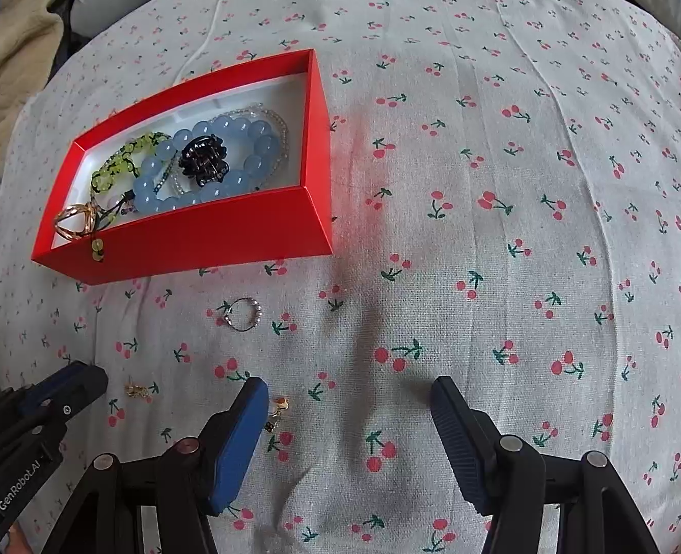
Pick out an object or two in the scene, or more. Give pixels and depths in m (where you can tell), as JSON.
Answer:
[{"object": "small gold earring", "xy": [279, 407], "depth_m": 0.129}, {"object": "red box", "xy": [218, 233], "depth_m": 0.124}, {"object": "silver ring", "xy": [244, 313]}]

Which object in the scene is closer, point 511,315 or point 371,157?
point 511,315

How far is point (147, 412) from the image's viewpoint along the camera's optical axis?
0.451 ft

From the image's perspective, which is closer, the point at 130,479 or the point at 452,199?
the point at 130,479

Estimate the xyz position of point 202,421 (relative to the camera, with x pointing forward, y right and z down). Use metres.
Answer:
(0.131, -0.069, 0.069)

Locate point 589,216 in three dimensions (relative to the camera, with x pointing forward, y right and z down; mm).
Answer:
(128, 133, -36)

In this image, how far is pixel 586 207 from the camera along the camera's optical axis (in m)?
0.13

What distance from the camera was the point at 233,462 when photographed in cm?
7.0

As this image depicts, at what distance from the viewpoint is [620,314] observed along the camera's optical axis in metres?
0.11

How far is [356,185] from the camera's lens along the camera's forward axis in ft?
0.52

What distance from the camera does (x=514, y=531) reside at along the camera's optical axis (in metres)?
0.04

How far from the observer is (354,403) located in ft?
0.40

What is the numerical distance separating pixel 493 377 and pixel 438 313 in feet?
0.12

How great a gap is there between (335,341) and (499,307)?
0.07 metres

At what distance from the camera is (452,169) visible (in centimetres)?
15.1

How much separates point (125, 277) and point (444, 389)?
0.19 meters

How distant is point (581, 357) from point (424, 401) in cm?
7.8
